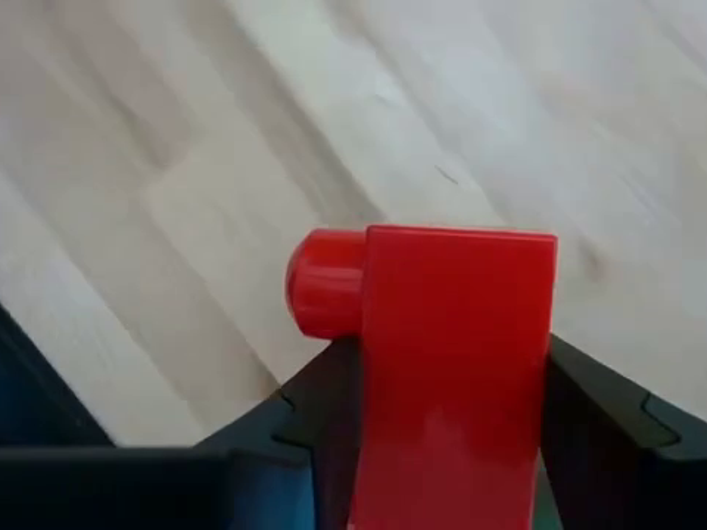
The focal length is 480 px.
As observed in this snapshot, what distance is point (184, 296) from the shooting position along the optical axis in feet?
0.831

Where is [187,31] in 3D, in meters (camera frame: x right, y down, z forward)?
(-0.079, -0.112, 0.236)

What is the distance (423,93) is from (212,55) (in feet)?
0.338

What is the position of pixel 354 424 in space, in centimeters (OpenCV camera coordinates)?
(0.0, 3.0, 8.9)

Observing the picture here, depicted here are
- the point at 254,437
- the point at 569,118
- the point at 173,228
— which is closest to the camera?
the point at 254,437

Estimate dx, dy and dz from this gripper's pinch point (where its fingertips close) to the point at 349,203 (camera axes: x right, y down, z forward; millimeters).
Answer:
(-23, -49, 130)

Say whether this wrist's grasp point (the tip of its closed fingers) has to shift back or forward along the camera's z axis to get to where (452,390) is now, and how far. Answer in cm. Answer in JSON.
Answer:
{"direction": "back", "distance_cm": 1.8}

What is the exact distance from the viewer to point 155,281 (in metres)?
0.254

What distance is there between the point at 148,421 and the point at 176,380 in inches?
1.13

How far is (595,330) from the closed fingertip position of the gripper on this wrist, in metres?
0.162

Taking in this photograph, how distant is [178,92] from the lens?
240mm

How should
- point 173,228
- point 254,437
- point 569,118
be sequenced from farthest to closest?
point 173,228, point 569,118, point 254,437

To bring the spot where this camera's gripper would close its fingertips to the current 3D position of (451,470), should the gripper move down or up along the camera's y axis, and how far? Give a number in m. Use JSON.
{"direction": "down", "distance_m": 0.021}

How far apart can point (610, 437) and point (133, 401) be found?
25.6 centimetres

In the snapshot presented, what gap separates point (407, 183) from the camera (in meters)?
0.233

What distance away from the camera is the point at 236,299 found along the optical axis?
251 millimetres

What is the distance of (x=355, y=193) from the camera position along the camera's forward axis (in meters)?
0.237

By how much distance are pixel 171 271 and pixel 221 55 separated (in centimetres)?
11.0

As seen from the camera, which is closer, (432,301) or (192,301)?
(432,301)

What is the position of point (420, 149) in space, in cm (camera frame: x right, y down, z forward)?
(3.3, -5.6, 23.0)

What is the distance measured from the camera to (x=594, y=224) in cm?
22.6

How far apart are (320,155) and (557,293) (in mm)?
137

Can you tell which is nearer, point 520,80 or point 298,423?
point 298,423

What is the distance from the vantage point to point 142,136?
24.5cm

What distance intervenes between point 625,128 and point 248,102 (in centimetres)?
18.4

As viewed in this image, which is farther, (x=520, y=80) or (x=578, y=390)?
(x=520, y=80)

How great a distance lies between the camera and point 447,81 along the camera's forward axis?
225 millimetres
